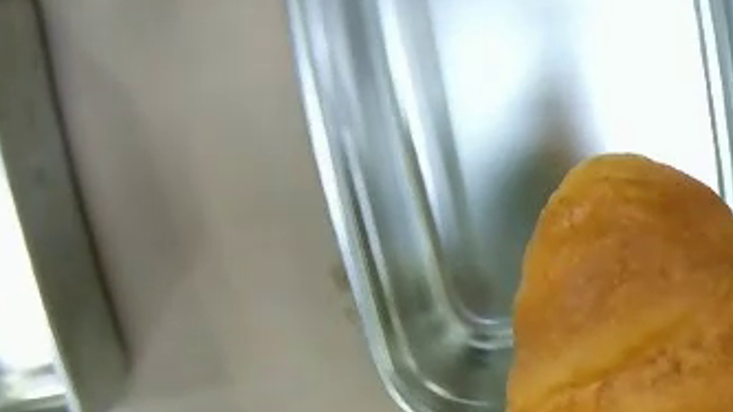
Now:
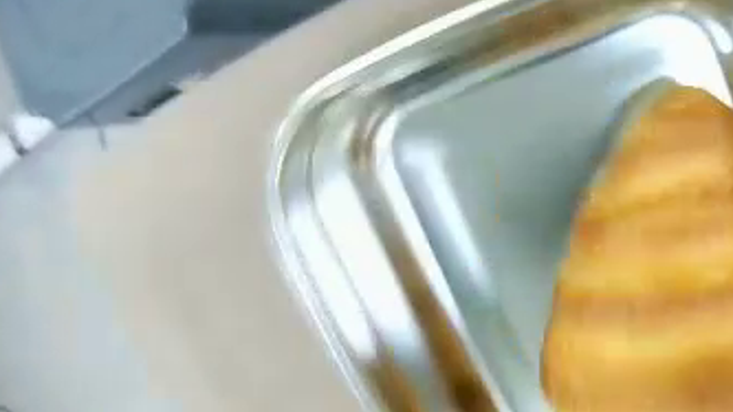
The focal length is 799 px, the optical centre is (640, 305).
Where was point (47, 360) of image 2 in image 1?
out of view
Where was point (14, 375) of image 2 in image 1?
out of view
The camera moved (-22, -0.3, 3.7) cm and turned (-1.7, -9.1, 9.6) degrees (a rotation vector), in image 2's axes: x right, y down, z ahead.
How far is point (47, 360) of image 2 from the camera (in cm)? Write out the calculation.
In image 1: out of view, so can't triangulate
Depth ≈ 121.7 cm
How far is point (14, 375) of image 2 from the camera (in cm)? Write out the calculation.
In image 1: out of view, so can't triangulate
Depth ≈ 122.6 cm
